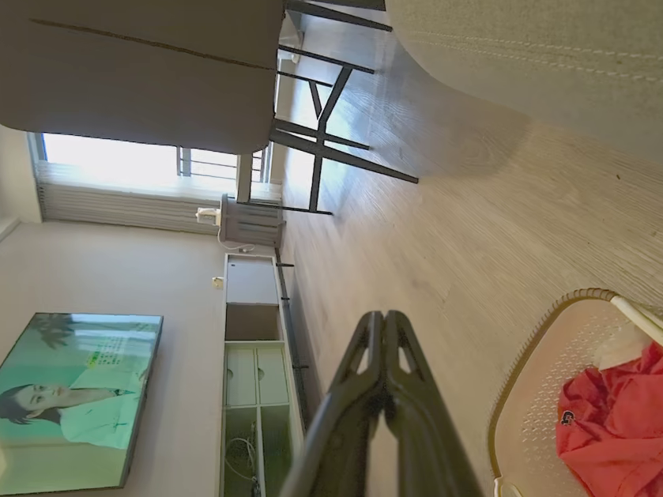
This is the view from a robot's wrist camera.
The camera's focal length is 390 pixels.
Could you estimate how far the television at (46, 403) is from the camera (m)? 2.09 metres from the camera.
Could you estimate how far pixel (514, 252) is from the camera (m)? 0.66 metres from the camera.
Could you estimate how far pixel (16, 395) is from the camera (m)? 2.11 metres from the camera.
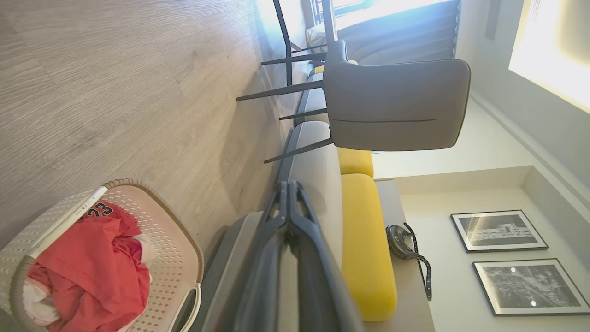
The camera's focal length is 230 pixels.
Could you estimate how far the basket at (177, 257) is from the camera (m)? 0.47 metres from the camera.
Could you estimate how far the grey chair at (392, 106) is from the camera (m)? 0.92 metres from the camera.
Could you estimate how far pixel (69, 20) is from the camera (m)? 0.42 metres from the camera.
